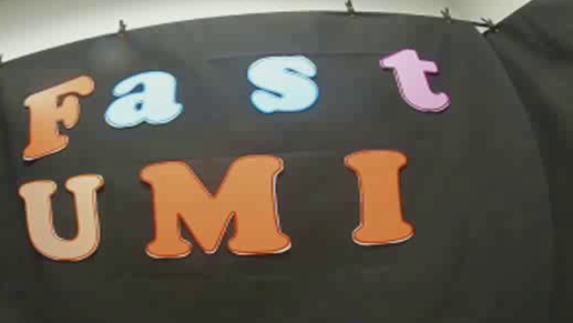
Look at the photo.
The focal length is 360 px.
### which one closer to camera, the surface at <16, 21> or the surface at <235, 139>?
the surface at <235, 139>

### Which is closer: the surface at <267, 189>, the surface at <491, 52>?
the surface at <267, 189>

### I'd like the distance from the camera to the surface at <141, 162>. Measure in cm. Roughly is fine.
93 cm

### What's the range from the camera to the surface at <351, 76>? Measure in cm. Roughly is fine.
102 cm

